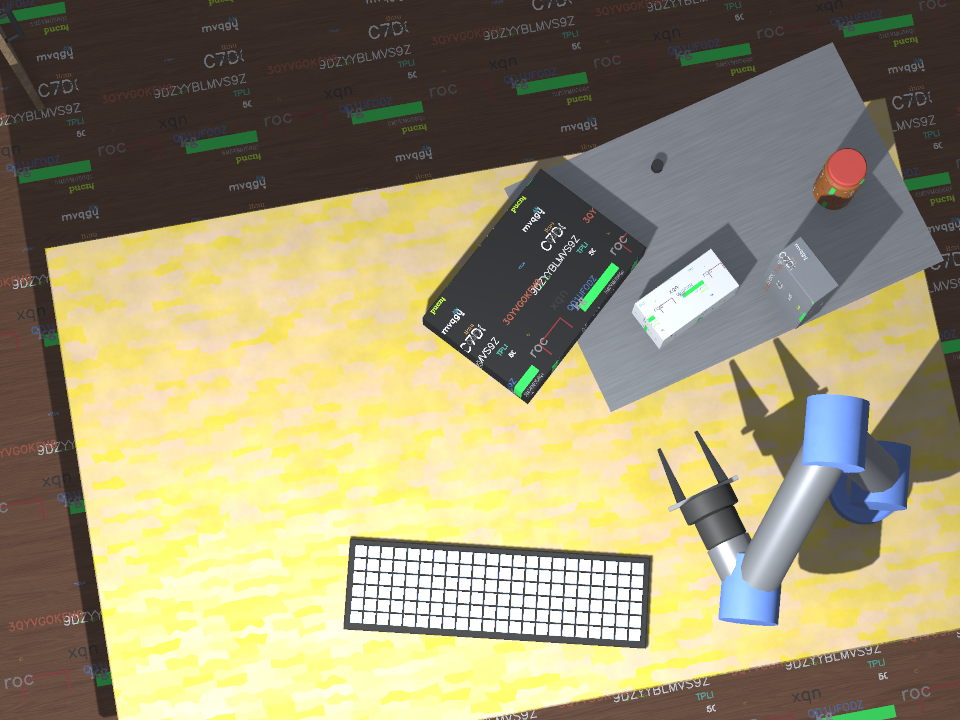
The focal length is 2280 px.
lens-to-jar at 840,178 distance:
3.26 meters
greater camera distance (the box at 534,286, point 91,602):
point 91,602
range the box at 534,286 to the keyboard at 497,593:
0.45 meters
shallower of the keyboard at 497,593 and point 649,694:
the keyboard at 497,593
which nearer point 679,294 or point 845,423:
point 845,423
